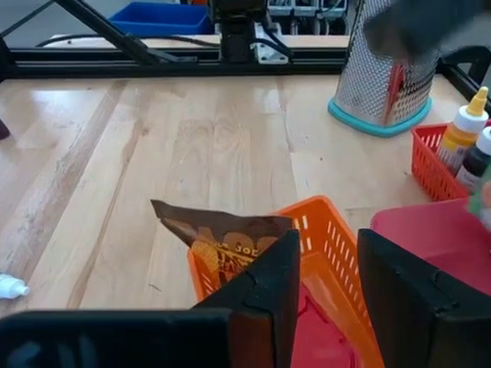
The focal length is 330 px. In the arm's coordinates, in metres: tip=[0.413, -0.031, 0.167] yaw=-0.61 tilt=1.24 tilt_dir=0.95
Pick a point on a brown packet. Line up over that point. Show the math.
Brown packet: at (228, 238)
Where the gripper would land: (312, 353)
Offset right in the image ≈ -0.046 m
Offset up in the image ≈ 0.047 m
Image right, in the arm's axes = (cos(yaw), sin(yaw)) = (cos(-0.61), sin(-0.61)) = (0.820, -0.573)
Image up, in the arm's axes = (-sin(yaw), cos(yaw)) = (0.573, 0.820)
Move = offset right × image right + offset up × image up = -0.046 × (0.820, -0.573) + 0.047 × (0.573, 0.820) = (-0.011, 0.065) m
Target = tip + move = (0.413, -0.031) + (-0.011, 0.065) = (0.402, 0.034) m
Distance to move = √((-0.011)² + 0.065²) = 0.066 m
Lined up to begin with (within 0.02 m)? 0.066 ≥ 0.02, so no
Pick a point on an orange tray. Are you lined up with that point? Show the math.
Orange tray: at (328, 241)
Where the gripper would land: (312, 353)
Offset right in the image ≈ 0.019 m
Offset up in the image ≈ 0.107 m
Image right, in the arm's axes = (cos(yaw), sin(yaw)) = (cos(-0.61), sin(-0.61)) = (0.820, -0.573)
Image up, in the arm's axes = (-sin(yaw), cos(yaw)) = (0.573, 0.820)
Move = offset right × image right + offset up × image up = 0.019 × (0.820, -0.573) + 0.107 × (0.573, 0.820) = (0.077, 0.077) m
Target = tip + move = (0.413, -0.031) + (0.077, 0.077) = (0.490, 0.046) m
Distance to move = √(0.077² + 0.077²) = 0.109 m
Lined up (within 0.02 m)? 0.109 ≥ 0.02, so no
